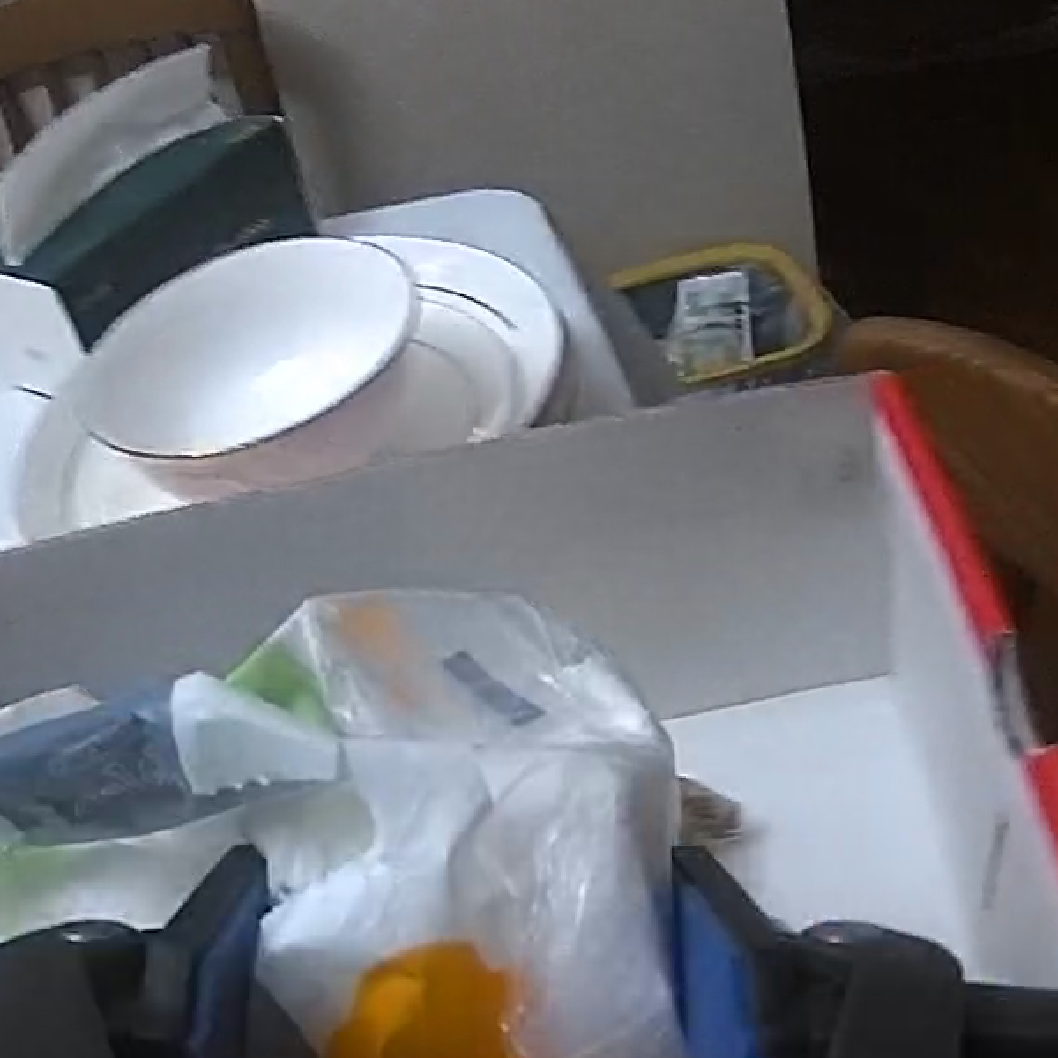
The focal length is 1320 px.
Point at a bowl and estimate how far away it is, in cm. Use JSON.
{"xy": [253, 371], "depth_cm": 44.7}
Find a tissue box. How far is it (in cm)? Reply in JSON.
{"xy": [223, 187], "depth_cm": 57.8}
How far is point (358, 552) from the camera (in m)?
0.33
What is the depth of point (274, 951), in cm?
12.2
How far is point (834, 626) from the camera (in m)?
0.35
